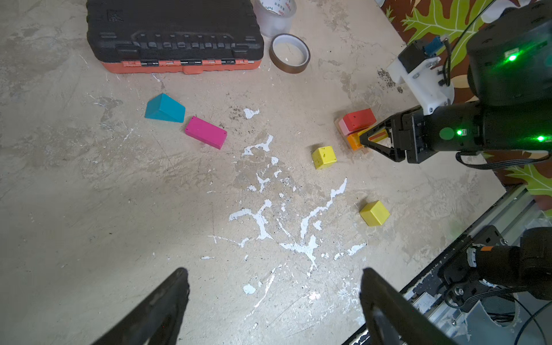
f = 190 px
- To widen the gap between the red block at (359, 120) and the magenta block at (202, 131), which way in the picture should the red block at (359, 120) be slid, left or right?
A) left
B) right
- B
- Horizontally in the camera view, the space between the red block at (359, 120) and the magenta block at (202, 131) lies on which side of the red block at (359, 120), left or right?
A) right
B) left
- B
